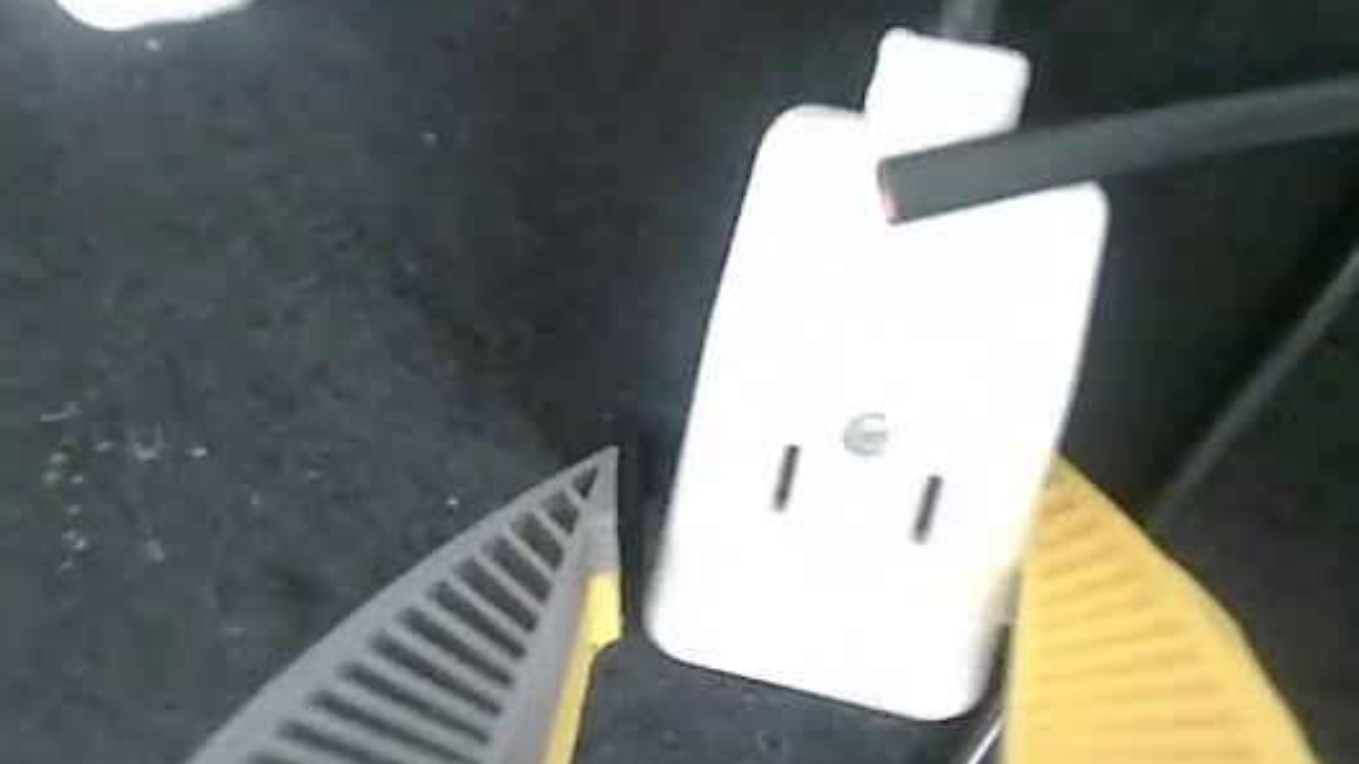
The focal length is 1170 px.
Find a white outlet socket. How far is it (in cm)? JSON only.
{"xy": [889, 448], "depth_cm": 10.2}
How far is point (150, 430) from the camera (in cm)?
11.9
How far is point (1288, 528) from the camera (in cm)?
11.8
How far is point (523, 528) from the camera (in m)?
0.112
